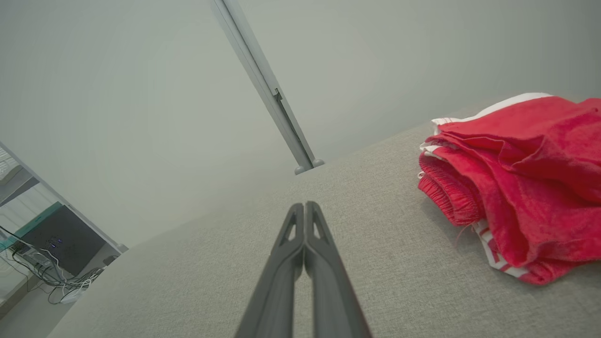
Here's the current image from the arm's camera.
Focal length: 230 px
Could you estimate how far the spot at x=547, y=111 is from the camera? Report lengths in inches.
Approx. 7.8 in
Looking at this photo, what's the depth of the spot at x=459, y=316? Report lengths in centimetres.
Approx. 16.3 cm
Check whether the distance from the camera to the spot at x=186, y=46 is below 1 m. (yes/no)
Yes
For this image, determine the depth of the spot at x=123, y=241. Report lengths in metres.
Approx. 1.106 m
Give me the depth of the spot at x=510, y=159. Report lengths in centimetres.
Approx. 15.5 cm
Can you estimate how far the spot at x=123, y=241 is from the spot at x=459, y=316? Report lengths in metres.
Approx. 1.353 m
